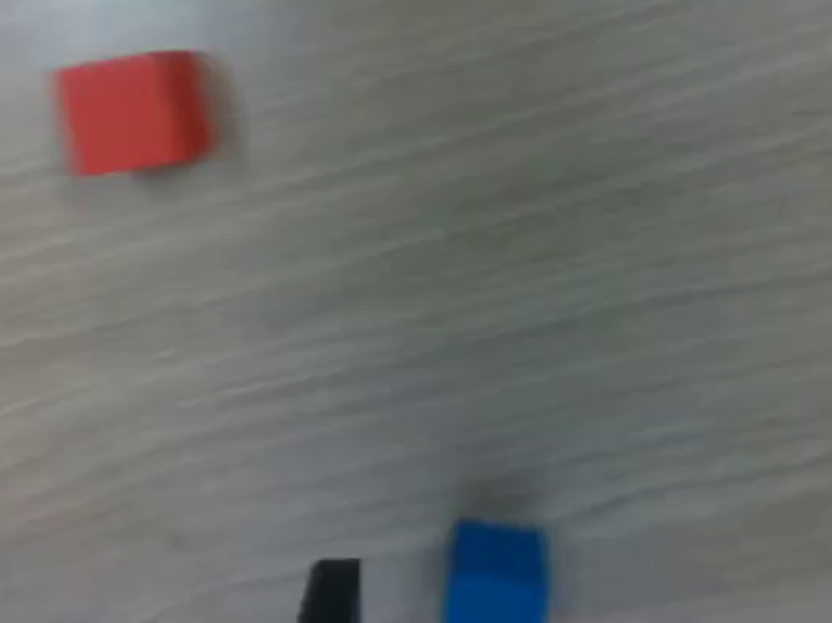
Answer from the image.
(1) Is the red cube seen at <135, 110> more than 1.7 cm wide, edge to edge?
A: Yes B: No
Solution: A
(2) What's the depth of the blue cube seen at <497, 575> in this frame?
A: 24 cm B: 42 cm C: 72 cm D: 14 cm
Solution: A
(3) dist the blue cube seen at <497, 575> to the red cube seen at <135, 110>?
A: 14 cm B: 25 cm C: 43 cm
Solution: A
